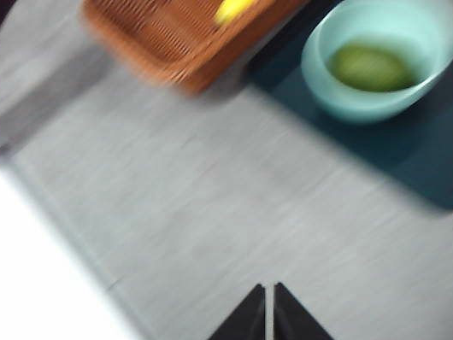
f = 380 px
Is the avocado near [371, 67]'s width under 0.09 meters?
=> yes
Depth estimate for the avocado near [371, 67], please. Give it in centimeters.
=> approx. 33.9 centimeters
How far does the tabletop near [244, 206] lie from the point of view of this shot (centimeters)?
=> approx. 36.8 centimeters
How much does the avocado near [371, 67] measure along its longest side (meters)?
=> approx. 0.081 meters
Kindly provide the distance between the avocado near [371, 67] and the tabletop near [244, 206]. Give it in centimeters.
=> approx. 16.8 centimeters
